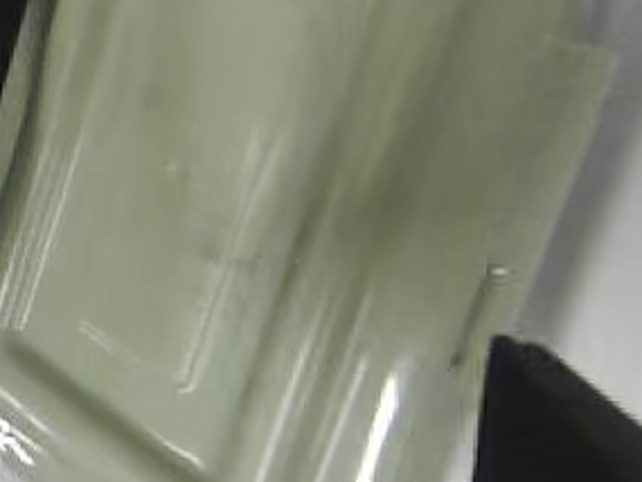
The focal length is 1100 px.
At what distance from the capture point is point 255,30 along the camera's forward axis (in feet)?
0.573

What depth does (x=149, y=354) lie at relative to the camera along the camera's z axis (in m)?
0.188

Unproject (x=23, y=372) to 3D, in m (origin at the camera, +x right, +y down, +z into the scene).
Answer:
(-0.056, 0.025, 0.205)

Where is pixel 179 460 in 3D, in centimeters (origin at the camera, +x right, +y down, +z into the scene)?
(-2.4, 3.7, 18.6)

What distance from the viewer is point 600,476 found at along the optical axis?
3.83 inches

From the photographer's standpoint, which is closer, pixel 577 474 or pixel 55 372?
pixel 577 474

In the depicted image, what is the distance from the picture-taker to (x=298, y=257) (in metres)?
0.173

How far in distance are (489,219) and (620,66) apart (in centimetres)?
5.6

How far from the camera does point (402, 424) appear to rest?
6.80 inches

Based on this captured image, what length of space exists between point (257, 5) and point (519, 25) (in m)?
0.040

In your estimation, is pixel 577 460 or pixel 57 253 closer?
pixel 577 460

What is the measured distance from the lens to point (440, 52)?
16.4 cm

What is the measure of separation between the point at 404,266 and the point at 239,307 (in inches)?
1.08

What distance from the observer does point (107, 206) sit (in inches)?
7.60

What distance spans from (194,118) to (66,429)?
62 millimetres

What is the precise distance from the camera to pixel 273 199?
17.4cm

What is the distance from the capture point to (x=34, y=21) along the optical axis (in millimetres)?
205

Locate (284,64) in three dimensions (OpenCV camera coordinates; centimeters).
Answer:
(-0.6, -2.8, 17.2)

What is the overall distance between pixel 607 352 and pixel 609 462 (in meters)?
0.121

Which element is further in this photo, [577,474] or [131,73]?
[131,73]

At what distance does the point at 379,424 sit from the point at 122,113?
6.9cm
